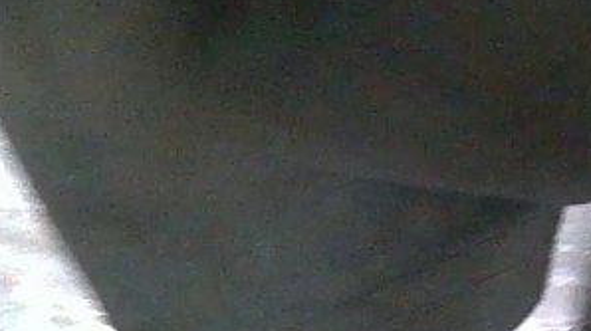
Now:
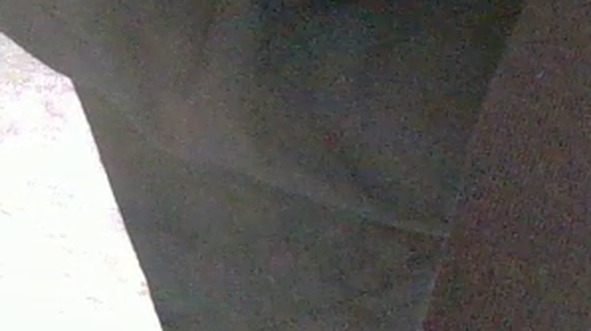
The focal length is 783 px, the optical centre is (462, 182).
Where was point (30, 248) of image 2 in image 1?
out of view
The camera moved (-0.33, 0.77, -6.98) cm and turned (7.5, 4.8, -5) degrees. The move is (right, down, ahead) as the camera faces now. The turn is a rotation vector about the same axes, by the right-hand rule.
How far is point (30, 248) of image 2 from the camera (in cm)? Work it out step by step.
In image 1: out of view, so can't triangulate
Estimated depth ≈ 21.5 cm
